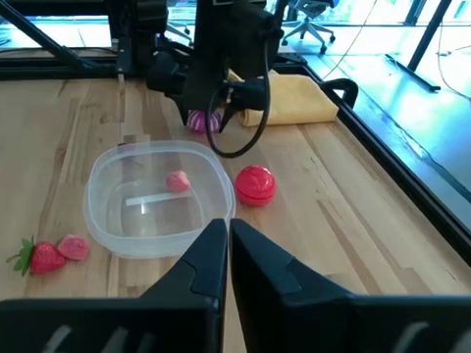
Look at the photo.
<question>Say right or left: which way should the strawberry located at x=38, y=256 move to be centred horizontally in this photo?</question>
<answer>right</answer>
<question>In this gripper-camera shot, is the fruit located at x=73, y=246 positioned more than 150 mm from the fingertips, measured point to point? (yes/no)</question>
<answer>yes</answer>
